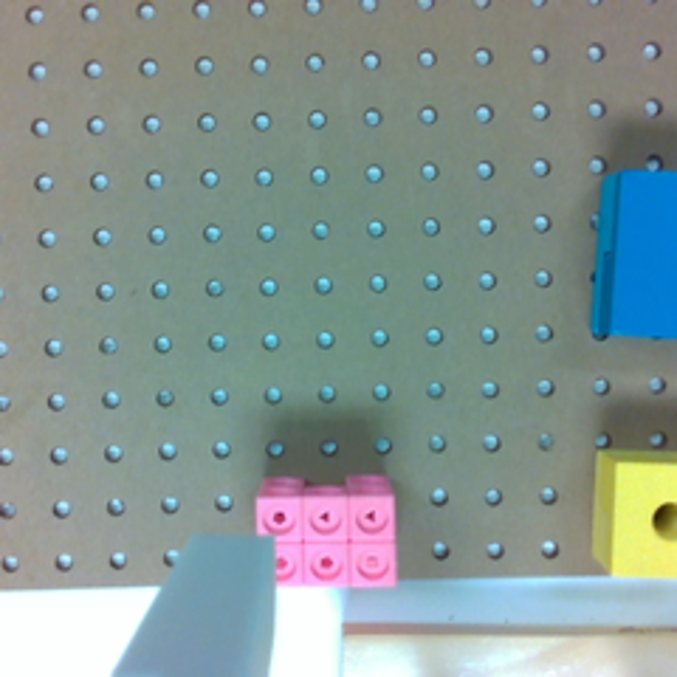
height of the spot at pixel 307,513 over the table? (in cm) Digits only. 4.0
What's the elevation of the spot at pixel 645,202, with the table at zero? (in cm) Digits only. 2.4
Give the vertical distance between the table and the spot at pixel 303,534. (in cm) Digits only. 4.0
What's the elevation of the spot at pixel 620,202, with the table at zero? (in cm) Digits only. 2.3
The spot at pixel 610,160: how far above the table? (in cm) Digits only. 0.0
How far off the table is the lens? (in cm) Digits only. 39.9
